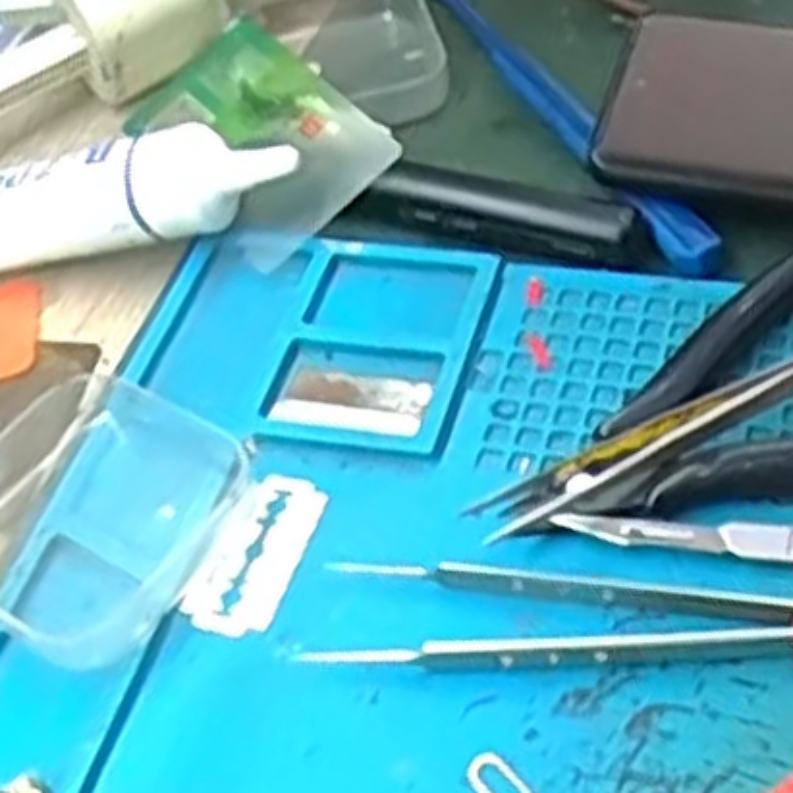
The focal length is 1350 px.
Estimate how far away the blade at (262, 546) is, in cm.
31.5
